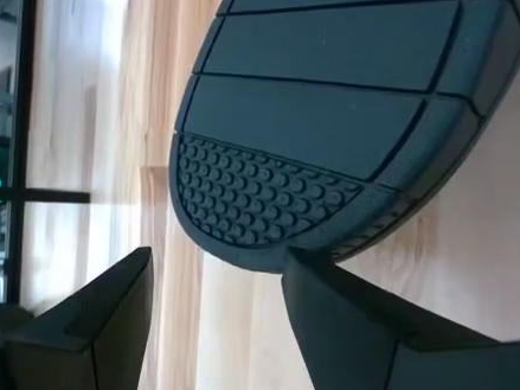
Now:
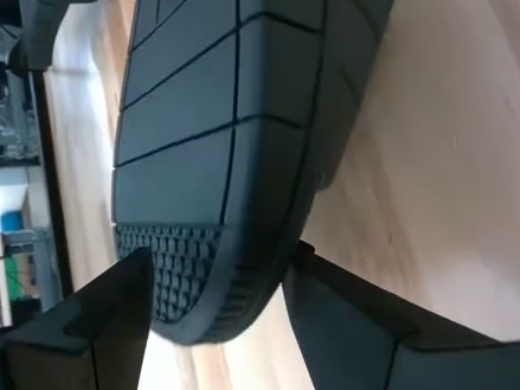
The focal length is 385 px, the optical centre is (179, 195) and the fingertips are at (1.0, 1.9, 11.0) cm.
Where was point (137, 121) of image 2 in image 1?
[248, 36]
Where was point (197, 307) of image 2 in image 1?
[291, 241]
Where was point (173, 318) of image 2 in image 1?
[249, 243]
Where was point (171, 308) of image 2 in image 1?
[249, 234]
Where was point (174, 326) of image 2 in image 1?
[245, 250]
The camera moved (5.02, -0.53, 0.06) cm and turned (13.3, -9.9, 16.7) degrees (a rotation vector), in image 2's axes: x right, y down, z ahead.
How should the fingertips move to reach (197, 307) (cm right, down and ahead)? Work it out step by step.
Same point in image 1: (291, 241)
Lens distortion: small
With the camera's turn undone = (291, 241) rotated by (-13.3, 9.9, -16.7) degrees = (399, 292)
Shift in x = 399 - 197 = 202 px
Pixels from centre = 399 - 179 = 220 px
Depth = (focal length * move right - pixels from centre * move ahead) / shift = (385 * 5.02 - 220 * 0.06) / 202 = (1932.7 - 13.2) / 202 = 1919.5 / 202 = 9.5 cm
Right of the camera = (x - centre x) * depth / focal length = (197 - 179) * 9.5 / 385 = 0.4 cm
Down from the camera = (y - centre y) * depth / focal length = (307 - 195) * 9.5 / 385 = 2.8 cm
From the fingertips = (right, down, depth) - fingertips = (0.4, 2.8, 9.5) - (1.0, 1.9, 11.0) = (-0.6, 0.9, -1.5) cm
Between the fingers? yes
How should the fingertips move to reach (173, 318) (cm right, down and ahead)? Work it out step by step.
Same point in image 1: (249, 243)
Lens distortion: small
With the camera's turn undone = (249, 243) rotated by (-13.3, 9.9, -16.7) degrees = (352, 307)
Shift in x = 352 - 173 = 179 px
Pixels from centre = 352 - 179 = 173 px
Depth = (focal length * move right - pixels from centre * move ahead) / shift = (385 * 5.02 - 173 * 0.06) / 179 = (1932.7 - 10.38) / 179 = 1922.32 / 179 = 10.7 cm
Right of the camera = (x - centre x) * depth / focal length = (173 - 179) * 10.7 / 385 = -0.2 cm
Down from the camera = (y - centre y) * depth / focal length = (318 - 195) * 10.7 / 385 = 3.4 cm
From the fingertips = (right, down, depth) - fingertips = (-0.2, 3.4, 10.7) - (1.0, 1.9, 11.0) = (-1.2, 1.5, -0.3) cm
Between the fingers? maybe
